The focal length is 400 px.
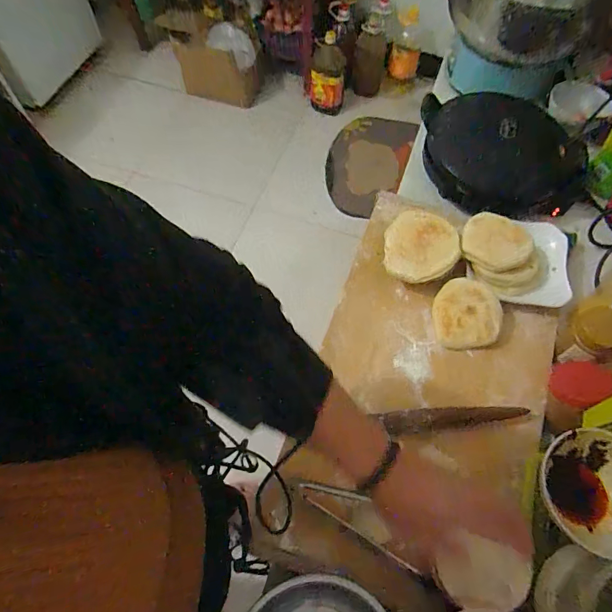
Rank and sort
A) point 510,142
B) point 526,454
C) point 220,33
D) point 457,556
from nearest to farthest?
point 457,556 → point 526,454 → point 510,142 → point 220,33

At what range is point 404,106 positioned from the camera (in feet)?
7.39

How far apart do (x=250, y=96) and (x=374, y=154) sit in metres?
0.74

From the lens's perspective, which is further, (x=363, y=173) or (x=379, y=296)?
(x=363, y=173)

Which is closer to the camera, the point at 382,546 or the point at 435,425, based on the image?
the point at 382,546

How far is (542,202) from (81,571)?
933 mm

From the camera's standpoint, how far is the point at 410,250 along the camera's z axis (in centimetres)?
67.9

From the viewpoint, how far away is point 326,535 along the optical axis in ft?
1.59

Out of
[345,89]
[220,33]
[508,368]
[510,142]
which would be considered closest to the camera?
[508,368]

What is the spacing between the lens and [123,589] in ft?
0.89

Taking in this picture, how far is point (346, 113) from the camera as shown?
2269 mm

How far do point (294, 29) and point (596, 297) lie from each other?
2040mm

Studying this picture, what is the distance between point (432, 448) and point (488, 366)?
0.618 feet

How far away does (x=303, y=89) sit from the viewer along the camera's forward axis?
88.89 inches

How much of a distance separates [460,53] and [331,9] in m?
1.32

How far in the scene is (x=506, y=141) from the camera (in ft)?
2.62

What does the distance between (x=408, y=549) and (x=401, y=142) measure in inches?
80.78

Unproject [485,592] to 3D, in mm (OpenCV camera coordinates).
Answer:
(213, 338, 419)

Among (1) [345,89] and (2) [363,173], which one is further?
(1) [345,89]

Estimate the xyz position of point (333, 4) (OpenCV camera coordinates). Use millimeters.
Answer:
(142, -1342, 2015)

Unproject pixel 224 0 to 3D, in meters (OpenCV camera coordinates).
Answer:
(-0.361, -1.389, 2.095)

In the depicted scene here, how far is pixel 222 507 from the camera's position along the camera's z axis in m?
0.48

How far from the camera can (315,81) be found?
2.16 meters
